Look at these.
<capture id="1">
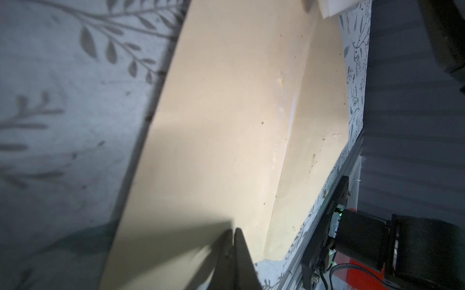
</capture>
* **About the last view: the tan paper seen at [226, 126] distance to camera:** 7.8 cm
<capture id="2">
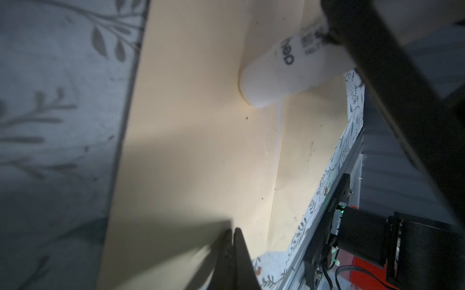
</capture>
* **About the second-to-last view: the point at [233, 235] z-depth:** 8.9 cm
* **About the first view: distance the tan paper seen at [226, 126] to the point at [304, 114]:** 8.1 cm
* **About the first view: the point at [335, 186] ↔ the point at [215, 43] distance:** 31.1 cm
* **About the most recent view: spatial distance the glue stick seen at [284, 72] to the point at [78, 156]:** 7.9 cm
